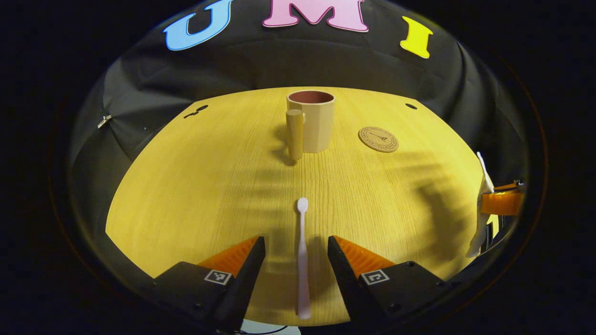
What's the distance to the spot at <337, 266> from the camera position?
Somewhere near 9.8 centimetres.
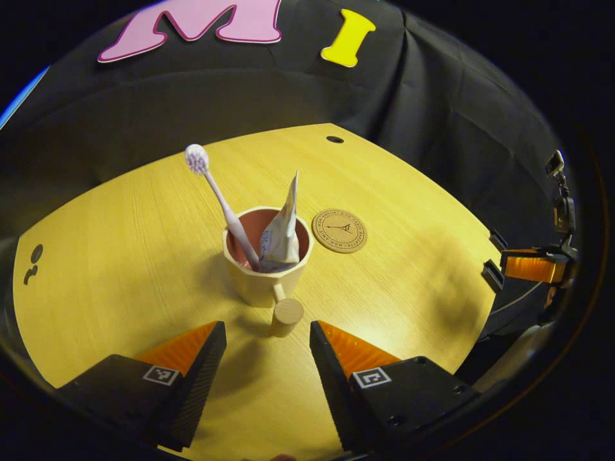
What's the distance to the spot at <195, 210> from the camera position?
Somewhere near 28.6 centimetres.
